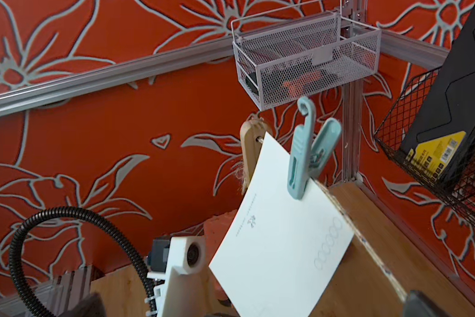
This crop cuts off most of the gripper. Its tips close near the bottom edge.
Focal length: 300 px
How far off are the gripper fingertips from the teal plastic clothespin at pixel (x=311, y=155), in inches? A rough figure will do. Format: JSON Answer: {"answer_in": 4}
